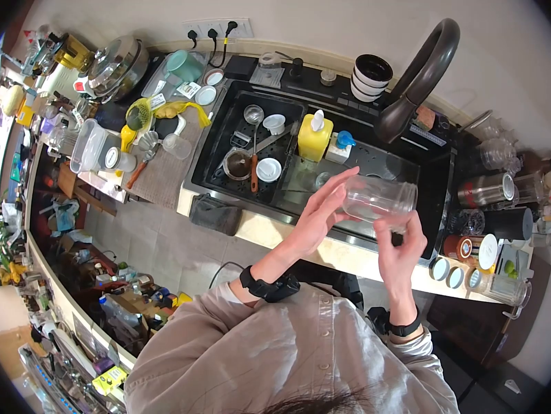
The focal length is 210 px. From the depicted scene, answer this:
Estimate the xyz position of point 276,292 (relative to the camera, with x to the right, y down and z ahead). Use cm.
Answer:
(0.1, 14.9, 34.9)

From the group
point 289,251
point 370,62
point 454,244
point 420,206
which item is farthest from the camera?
point 420,206

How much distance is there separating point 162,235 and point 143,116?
43.09 inches

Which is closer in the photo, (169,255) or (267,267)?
(267,267)

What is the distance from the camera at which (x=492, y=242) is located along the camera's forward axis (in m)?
0.356

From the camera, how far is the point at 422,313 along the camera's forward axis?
0.964 m

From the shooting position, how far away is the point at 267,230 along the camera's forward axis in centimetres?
52.2

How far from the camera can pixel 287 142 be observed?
0.637 metres

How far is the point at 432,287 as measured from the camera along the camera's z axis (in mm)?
456

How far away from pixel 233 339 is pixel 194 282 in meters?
1.257

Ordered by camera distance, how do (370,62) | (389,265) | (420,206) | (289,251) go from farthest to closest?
(420,206) > (370,62) > (289,251) > (389,265)

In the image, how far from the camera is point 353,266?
1.675ft

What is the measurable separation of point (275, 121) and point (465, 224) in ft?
2.140

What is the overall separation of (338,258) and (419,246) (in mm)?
277

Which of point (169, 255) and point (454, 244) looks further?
point (169, 255)

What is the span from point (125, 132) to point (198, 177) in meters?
0.293

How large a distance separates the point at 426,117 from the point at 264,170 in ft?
1.620

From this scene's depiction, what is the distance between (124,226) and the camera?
4.645 feet

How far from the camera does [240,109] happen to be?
631 mm

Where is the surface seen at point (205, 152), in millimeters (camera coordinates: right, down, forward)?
(-204, -158, 578)

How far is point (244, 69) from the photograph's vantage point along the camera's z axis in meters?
0.513

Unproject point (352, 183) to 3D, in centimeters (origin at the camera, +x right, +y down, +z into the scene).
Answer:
(11.9, -3.6, 31.1)

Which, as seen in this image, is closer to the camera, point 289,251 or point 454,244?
point 289,251
